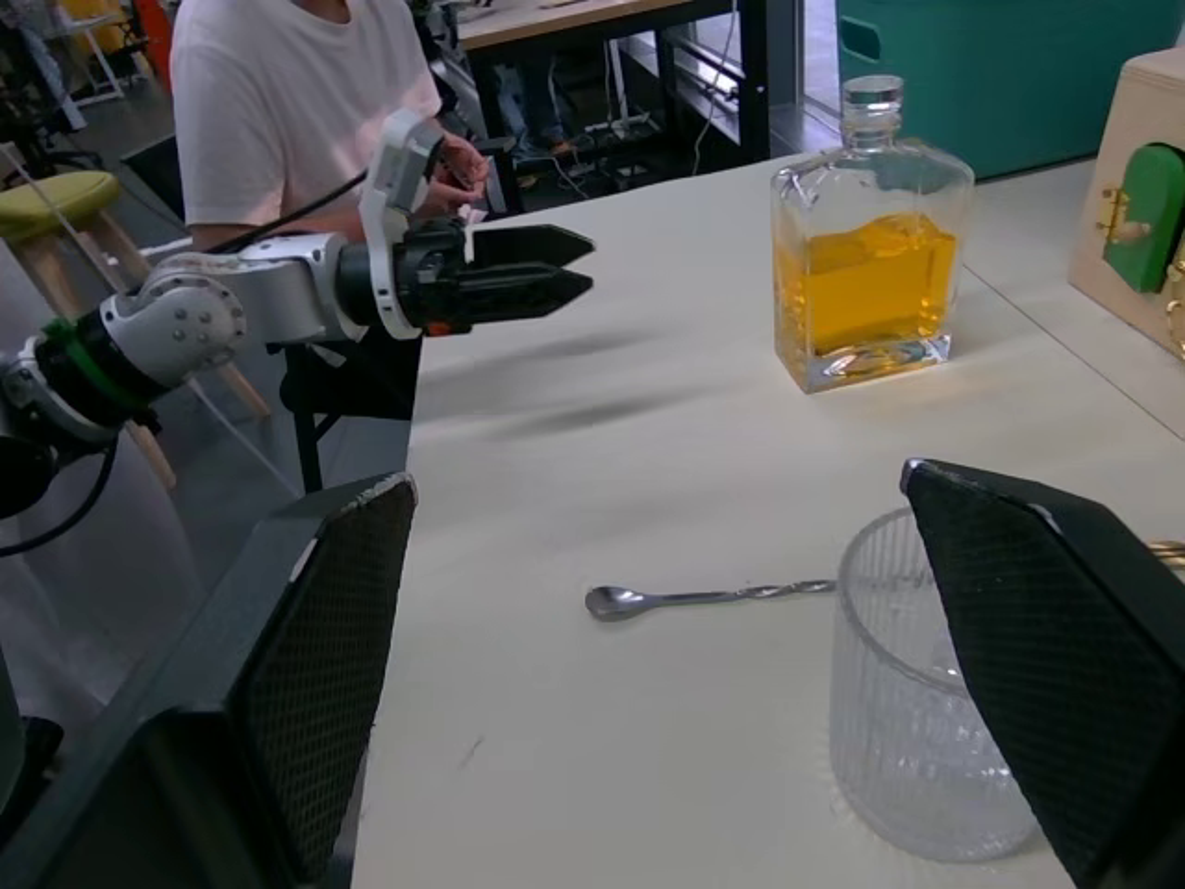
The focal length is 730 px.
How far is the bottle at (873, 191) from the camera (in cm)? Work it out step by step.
Physical size ≈ 15.7 cm
Edge pixels: (873, 76), (873, 376)
Size in pixels = 376 − 76 = 300 px
Depth = focal length × physical size ÷ size in pixels = 730 × 15.7 ÷ 300 = 38.2 cm
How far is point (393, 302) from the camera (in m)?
0.39
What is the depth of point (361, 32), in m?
0.91
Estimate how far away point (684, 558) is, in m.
0.34
